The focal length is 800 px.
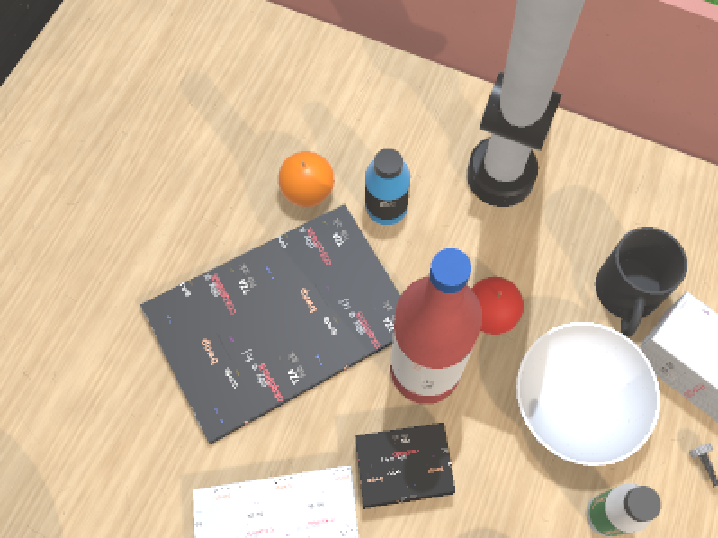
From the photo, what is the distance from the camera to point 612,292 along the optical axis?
0.852 m

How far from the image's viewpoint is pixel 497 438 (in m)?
0.839

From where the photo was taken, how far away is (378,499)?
31.16 inches

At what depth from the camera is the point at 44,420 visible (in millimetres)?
857

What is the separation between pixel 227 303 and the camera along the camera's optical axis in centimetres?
88.8

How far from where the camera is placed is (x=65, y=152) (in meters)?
0.971

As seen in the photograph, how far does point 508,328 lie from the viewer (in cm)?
84.6

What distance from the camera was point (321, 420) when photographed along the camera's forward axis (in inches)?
33.49

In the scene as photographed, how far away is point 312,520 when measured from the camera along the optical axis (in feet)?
2.609

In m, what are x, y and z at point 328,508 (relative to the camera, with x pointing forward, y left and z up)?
(0.799, 0.029, -0.235)
